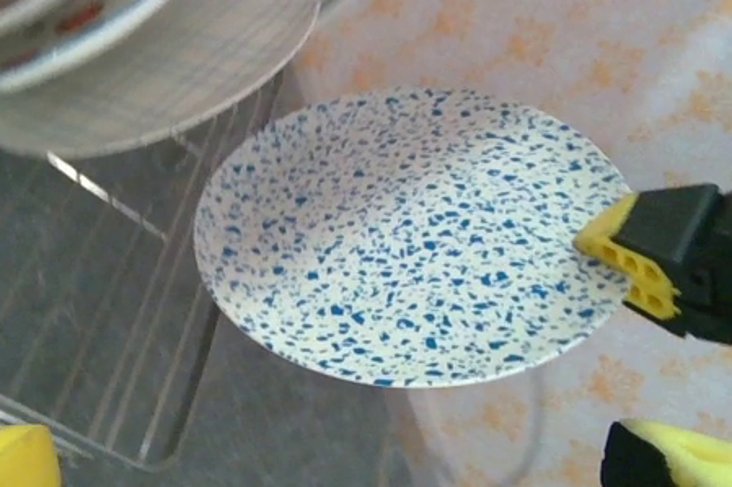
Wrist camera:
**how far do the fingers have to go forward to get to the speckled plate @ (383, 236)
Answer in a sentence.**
The speckled plate @ (383, 236) lies ahead of the gripper tips, along the gripper axis, by 25.8cm.

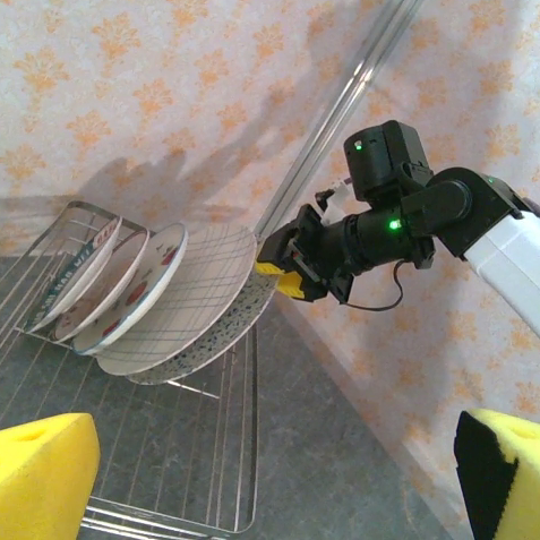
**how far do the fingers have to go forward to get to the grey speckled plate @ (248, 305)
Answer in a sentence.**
The grey speckled plate @ (248, 305) lies ahead of the gripper tips, along the gripper axis, by 36.1cm.

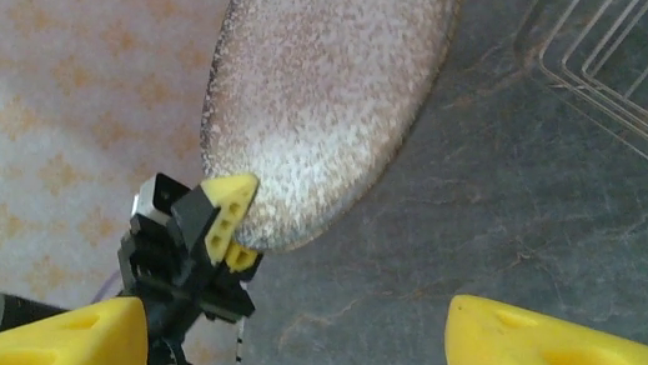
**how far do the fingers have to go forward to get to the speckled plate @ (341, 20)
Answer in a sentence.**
The speckled plate @ (341, 20) lies ahead of the gripper tips, along the gripper axis, by 25.7cm.

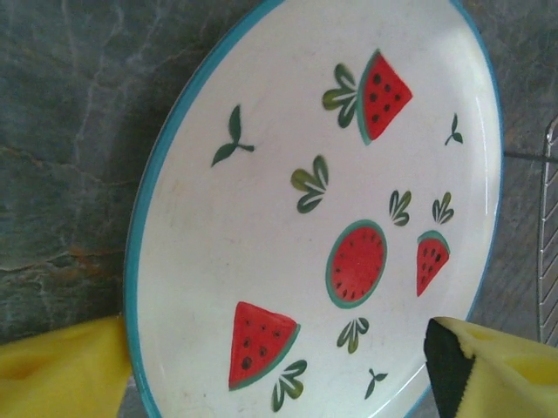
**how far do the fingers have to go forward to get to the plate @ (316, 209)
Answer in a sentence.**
The plate @ (316, 209) lies ahead of the gripper tips, along the gripper axis, by 4.8cm.

